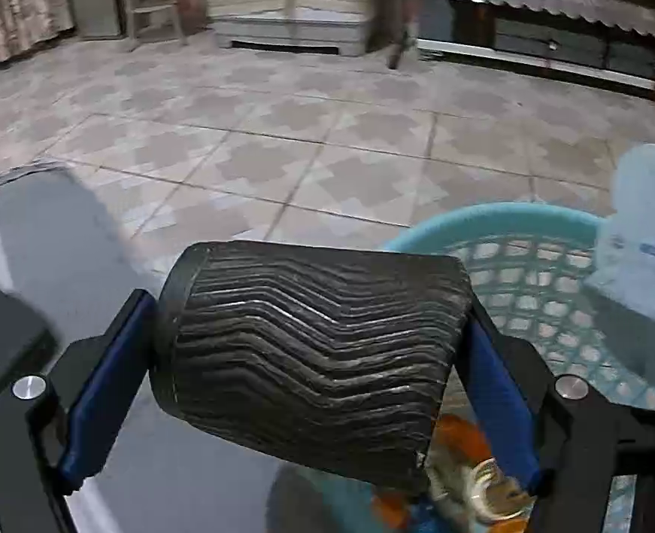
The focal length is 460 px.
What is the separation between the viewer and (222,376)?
0.341ft

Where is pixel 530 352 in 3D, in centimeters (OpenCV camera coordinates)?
(4.3, 2.0, 9.2)

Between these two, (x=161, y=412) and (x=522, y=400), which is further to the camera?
(x=161, y=412)

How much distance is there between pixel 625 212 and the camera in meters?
0.18

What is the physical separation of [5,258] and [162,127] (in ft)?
4.20

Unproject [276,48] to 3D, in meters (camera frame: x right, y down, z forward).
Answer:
(-0.233, -1.004, 1.980)

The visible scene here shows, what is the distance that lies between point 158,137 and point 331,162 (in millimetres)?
581

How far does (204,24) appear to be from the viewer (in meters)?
2.23

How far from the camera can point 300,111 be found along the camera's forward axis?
1485mm

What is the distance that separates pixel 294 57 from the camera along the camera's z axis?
1883 millimetres

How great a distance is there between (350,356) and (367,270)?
0.02 metres

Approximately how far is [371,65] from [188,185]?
1032 millimetres

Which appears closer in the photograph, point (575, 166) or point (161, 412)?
point (161, 412)

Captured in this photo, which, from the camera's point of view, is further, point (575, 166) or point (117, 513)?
point (575, 166)

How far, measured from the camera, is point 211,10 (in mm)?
1883

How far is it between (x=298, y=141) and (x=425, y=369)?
131.4 centimetres

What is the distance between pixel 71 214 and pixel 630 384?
1.445 ft

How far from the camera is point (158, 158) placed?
1290 mm

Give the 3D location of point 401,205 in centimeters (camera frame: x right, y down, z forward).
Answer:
(18.1, -14.5, 112.3)

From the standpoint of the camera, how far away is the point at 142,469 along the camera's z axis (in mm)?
186

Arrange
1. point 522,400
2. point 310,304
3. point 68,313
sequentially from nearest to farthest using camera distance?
point 522,400
point 310,304
point 68,313

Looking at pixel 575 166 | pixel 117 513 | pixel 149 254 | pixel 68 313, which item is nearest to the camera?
pixel 117 513

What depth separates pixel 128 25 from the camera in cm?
217.0
